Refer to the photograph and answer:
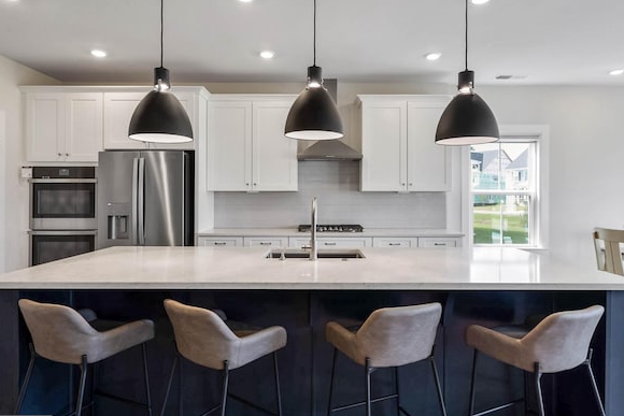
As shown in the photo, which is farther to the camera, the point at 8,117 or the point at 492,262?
the point at 8,117

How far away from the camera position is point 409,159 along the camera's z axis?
430 centimetres

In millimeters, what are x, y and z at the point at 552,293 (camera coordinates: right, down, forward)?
(1295, 464, 2097)

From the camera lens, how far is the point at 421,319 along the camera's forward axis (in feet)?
5.35

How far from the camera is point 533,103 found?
15.4 ft

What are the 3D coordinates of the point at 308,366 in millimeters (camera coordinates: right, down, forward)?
(-20, 868, 2168)

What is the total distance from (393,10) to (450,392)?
8.52 ft

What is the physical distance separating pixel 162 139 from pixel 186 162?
132 centimetres

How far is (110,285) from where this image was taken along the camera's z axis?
1.79 meters

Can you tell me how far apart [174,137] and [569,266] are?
99.5 inches

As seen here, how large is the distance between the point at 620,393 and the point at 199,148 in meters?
3.78

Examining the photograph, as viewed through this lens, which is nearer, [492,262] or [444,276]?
[444,276]

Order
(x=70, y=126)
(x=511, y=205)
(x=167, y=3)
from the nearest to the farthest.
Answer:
1. (x=167, y=3)
2. (x=70, y=126)
3. (x=511, y=205)

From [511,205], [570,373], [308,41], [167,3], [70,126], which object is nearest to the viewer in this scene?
[570,373]

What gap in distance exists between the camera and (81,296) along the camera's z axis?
7.14 ft

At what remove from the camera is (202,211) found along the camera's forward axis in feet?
13.8

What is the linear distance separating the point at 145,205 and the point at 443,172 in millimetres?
3096

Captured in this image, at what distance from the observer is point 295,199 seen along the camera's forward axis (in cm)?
468

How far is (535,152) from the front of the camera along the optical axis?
479 centimetres

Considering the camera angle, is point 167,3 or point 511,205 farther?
point 511,205

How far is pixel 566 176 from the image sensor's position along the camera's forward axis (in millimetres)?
4732

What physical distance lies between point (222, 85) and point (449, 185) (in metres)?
2.83

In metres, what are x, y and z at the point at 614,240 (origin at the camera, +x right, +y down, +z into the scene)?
(2.59, 0.28, 3.32)
